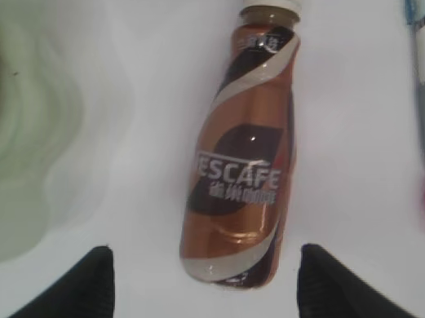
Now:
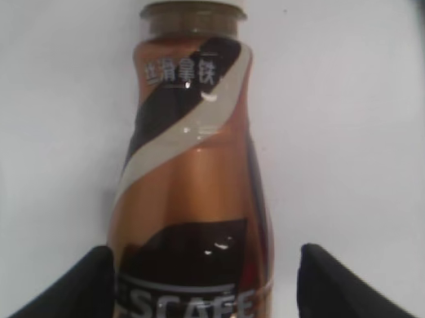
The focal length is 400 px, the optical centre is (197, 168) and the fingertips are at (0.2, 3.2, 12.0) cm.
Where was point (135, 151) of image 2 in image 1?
[223, 87]
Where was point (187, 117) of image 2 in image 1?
[257, 68]
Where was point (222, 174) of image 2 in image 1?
[272, 102]
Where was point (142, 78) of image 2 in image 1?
[235, 47]
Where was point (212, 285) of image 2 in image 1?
[257, 160]
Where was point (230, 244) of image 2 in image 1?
[271, 139]
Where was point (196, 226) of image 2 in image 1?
[253, 126]
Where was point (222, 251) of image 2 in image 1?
[265, 142]
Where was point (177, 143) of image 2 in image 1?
[249, 82]
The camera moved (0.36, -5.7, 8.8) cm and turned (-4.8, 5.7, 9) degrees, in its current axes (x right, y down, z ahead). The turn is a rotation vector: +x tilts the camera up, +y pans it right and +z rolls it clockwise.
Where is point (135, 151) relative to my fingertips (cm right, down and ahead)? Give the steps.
Same point in image 1: (223, 87)
Lens distortion: small
With the camera's turn undone = (223, 87) rotated by (4.8, -5.7, -9) degrees = (167, 52)
Shift in y = 52 - 151 = -99 px
Pixels from centre = 52 - 168 = -116 px
Depth = (focal length * move down - pixels from centre * move ahead) / shift = (400 * (-5.7) - (-116) * 8.8) / (-99) = (-2280 - (-1020.8)) / (-99) = -1259.2 / (-99) = 12.7 cm
Right of the camera = (x - centre x) * depth / focal length = (135 - 197) * 12.7 / 400 = -2.0 cm
Down from the camera = (y - centre y) * depth / focal length = (151 - 168) * 12.7 / 400 = -0.5 cm
From the fingertips = (right, down, depth) - fingertips = (-2.0, -0.5, 12.7) - (0.2, 3.2, 12.0) = (-2.2, -3.7, 0.7) cm
Would closing now pinch that exact spot? no
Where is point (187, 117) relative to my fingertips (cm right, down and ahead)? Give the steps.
Same point in image 1: (257, 68)
Lens distortion: small
With the camera's turn undone = (257, 68) rotated by (4.8, -5.7, -9) degrees = (199, 27)
Shift in y = 27 - 117 = -90 px
Pixels from centre = 27 - 168 = -141 px
Depth = (focal length * move down - pixels from centre * move ahead) / shift = (400 * (-5.7) - (-141) * 8.8) / (-90) = (-2280 - (-1240.8)) / (-90) = -1039.2 / (-90) = 11.5 cm
Right of the camera = (x - centre x) * depth / focal length = (187 - 197) * 11.5 / 400 = -0.3 cm
Down from the camera = (y - centre y) * depth / focal length = (117 - 168) * 11.5 / 400 = -1.5 cm
From the fingertips = (right, down, depth) - fingertips = (-0.3, -1.5, 11.5) - (0.2, 3.2, 12.0) = (-0.5, -4.7, -0.5) cm
Would closing now pinch that exact spot? no
